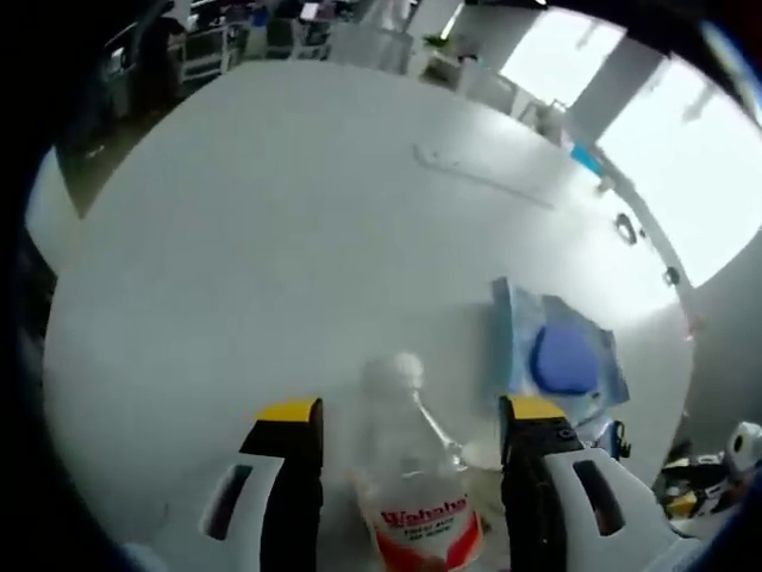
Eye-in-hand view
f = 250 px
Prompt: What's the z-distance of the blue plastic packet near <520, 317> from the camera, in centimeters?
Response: 19.7

